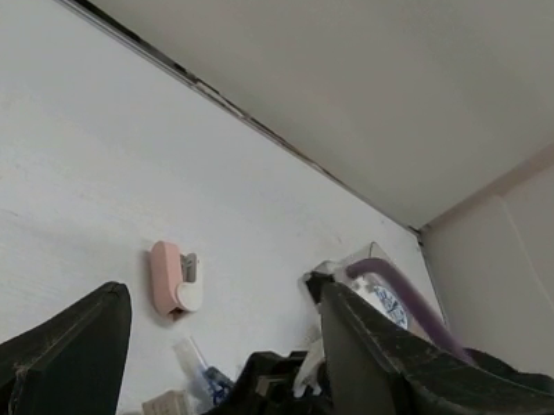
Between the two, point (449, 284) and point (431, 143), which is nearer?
point (431, 143)

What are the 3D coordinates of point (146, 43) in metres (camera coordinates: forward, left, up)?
(0.639, 0.155, 0.193)

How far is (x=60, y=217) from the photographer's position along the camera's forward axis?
403mm

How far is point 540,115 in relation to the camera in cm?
86.3

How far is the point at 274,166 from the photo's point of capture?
2.337 feet

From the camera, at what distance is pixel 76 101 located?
48.6cm

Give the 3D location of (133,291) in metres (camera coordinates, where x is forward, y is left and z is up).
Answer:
(0.421, 0.114, -0.066)

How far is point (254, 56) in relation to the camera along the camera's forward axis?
681mm

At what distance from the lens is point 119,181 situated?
474mm

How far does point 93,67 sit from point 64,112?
0.085 metres

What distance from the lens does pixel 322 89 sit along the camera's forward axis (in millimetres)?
742

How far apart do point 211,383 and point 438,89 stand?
0.550 metres

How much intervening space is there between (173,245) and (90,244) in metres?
0.070

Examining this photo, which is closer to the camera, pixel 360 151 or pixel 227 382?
pixel 227 382

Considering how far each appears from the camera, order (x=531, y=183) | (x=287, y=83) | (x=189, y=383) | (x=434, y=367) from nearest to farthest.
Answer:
(x=434, y=367)
(x=189, y=383)
(x=287, y=83)
(x=531, y=183)

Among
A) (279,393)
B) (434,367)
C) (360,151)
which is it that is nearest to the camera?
(434,367)

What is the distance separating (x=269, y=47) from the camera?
0.676 metres

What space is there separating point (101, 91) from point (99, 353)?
452mm

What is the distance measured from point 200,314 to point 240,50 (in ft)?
1.163

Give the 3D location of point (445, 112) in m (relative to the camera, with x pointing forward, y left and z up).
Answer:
(0.818, -0.246, 0.139)

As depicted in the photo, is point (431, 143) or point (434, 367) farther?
point (431, 143)

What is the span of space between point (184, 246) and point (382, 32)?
38.6 cm

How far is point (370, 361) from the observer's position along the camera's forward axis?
0.089 meters
